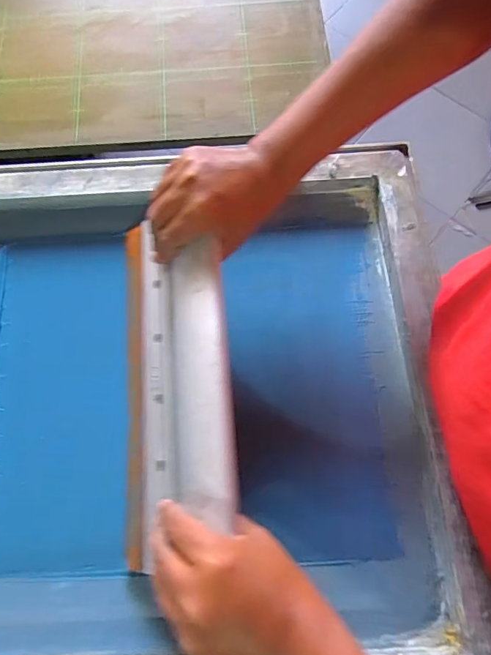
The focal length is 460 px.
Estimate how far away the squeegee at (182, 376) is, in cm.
38.0
